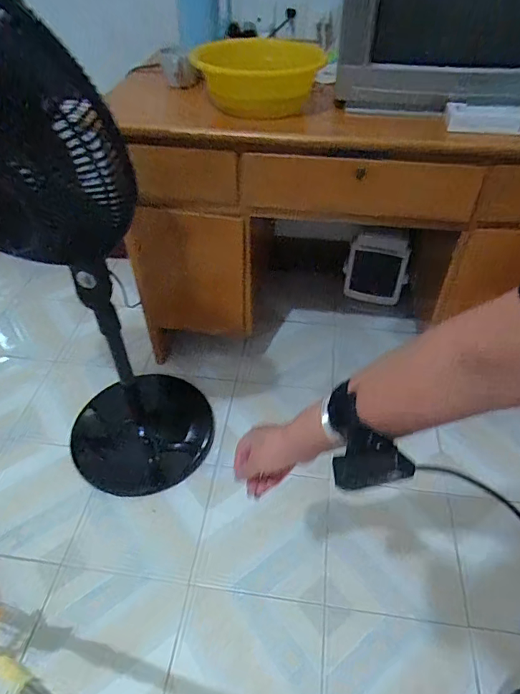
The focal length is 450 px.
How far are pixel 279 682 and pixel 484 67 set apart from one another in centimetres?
127.2

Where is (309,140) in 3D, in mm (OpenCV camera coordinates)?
(98, -405, 891)

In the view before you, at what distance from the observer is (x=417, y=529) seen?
1.094 metres

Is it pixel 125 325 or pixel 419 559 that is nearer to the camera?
pixel 419 559

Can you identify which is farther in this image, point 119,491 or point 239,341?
point 239,341

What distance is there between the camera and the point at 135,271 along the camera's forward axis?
123.6 centimetres

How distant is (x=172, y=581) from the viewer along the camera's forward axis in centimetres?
100.8

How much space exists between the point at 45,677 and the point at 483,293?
1.245 meters

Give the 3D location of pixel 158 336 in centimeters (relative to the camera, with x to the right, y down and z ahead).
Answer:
(-30.9, -3.2, 138.5)

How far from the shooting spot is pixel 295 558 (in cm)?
104.8

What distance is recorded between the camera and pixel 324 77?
3.612ft

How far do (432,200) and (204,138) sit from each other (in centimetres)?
49.2

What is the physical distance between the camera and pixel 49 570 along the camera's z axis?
103.4 cm

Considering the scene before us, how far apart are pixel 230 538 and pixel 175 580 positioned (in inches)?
5.93

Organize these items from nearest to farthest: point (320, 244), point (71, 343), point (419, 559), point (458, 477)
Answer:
point (419, 559) → point (458, 477) → point (71, 343) → point (320, 244)

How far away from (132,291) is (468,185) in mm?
875

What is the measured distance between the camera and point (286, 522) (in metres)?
1.103

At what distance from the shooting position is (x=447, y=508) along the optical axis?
1126 mm

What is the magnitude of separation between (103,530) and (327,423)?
2.834ft

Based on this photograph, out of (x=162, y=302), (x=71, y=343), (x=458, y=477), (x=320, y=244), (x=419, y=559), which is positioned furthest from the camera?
(x=320, y=244)

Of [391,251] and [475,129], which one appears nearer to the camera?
[475,129]

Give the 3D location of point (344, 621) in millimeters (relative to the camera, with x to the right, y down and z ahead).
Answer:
(177, 578, 955)

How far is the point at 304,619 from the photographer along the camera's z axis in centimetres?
96.2
